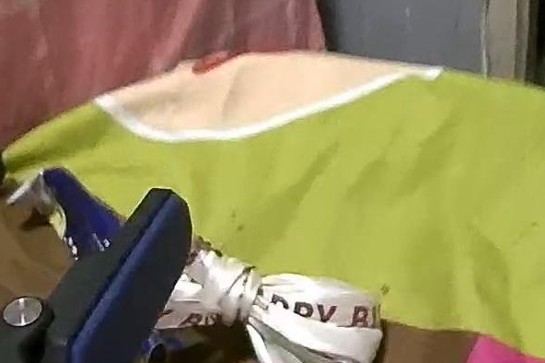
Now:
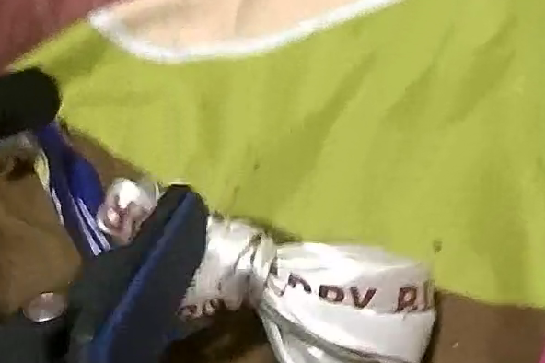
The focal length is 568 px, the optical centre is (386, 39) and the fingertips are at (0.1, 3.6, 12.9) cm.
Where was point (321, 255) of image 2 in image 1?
[296, 282]
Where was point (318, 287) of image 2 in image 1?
[293, 304]
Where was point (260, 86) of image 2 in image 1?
[243, 165]
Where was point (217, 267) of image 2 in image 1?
[216, 289]
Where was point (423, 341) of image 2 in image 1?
[372, 350]
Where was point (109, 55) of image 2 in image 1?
[112, 133]
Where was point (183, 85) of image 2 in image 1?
[178, 161]
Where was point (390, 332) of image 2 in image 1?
[348, 339]
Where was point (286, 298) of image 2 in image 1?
[269, 312]
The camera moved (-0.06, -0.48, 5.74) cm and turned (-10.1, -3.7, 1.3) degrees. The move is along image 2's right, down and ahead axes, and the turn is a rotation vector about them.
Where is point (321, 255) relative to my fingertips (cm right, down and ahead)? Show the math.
In image 1: (296, 282)
Lens distortion: too large to triangulate
Depth: about 14.2 cm
Right of the camera: about -1.7 cm
Down from the camera: about 5.7 cm
Offset = (right, down, depth) - fingertips = (-1.7, 5.7, 14.2) - (0.1, 3.6, 12.9) = (-1.8, 2.1, 1.3) cm
Would the fingertips close on that exact spot? no
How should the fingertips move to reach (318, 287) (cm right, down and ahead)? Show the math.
In image 1: (293, 304)
Lens distortion: too large to triangulate
Depth: about 13.3 cm
Right of the camera: about -1.7 cm
Down from the camera: about 6.3 cm
Offset = (right, down, depth) - fingertips = (-1.7, 6.3, 13.3) - (0.1, 3.6, 12.9) = (-1.8, 2.7, 0.4) cm
Would the fingertips close on that exact spot? no
